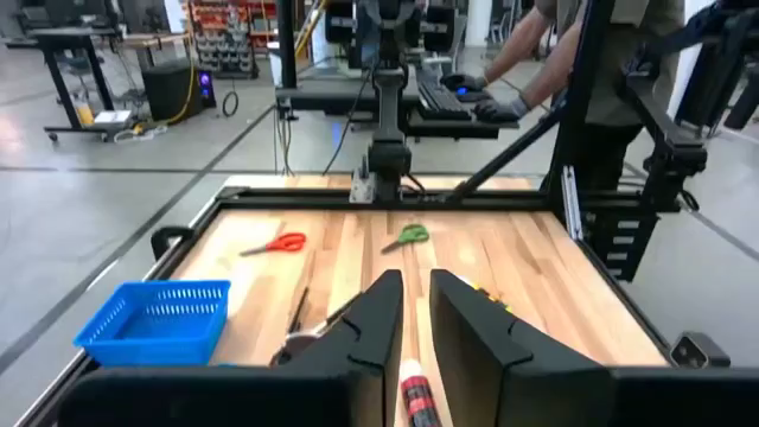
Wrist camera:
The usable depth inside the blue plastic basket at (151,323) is 0.055 m.
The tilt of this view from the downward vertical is 59°.
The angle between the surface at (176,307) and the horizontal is 74°.
